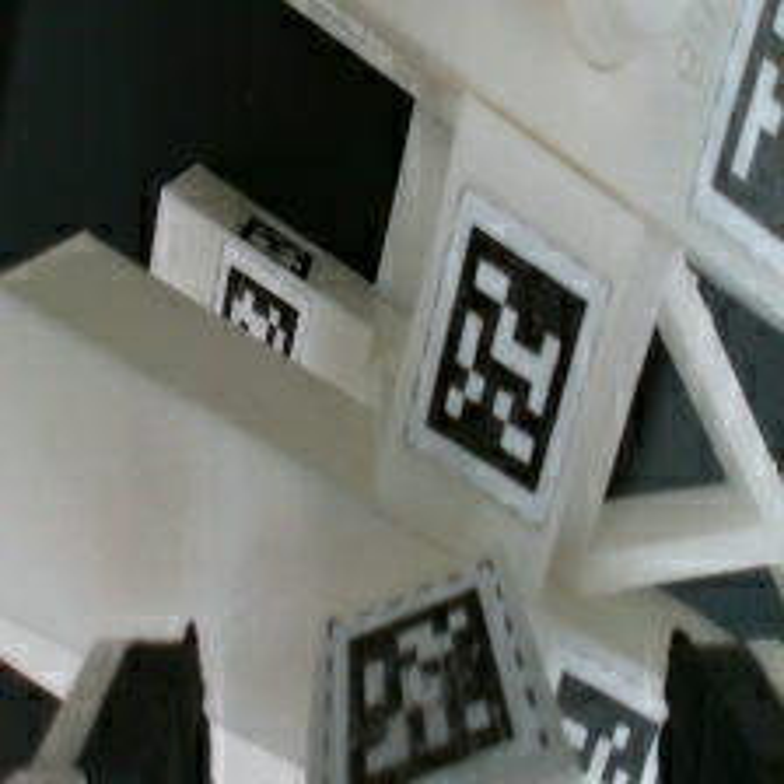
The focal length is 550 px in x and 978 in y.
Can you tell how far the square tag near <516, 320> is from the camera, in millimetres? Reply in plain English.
Depth: 86mm.
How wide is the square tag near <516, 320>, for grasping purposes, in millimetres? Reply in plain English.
It's about 25mm across.
